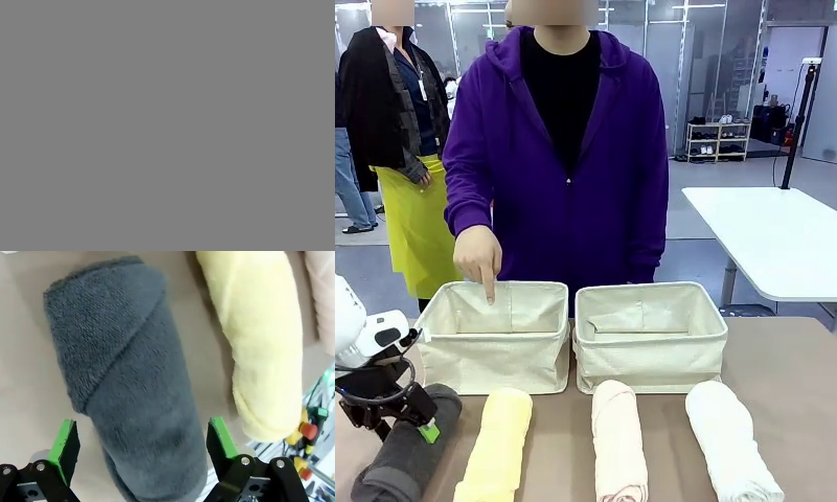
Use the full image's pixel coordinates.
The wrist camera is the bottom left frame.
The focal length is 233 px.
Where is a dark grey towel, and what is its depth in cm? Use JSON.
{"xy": [127, 407], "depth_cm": 14.4}
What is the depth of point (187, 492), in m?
0.175
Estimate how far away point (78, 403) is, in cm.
14.3
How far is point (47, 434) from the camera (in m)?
0.202
